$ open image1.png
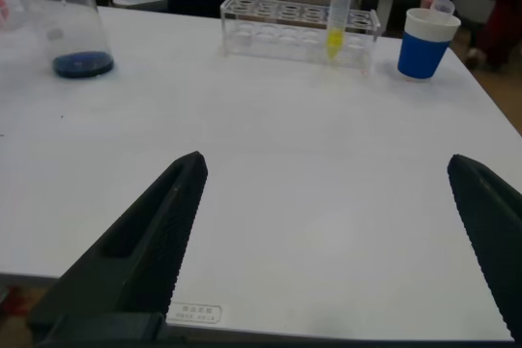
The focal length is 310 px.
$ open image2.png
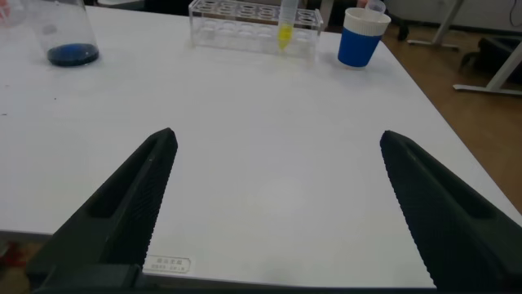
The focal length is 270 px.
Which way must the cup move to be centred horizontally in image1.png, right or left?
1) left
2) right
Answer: 1
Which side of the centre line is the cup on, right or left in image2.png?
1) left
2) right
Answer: 2
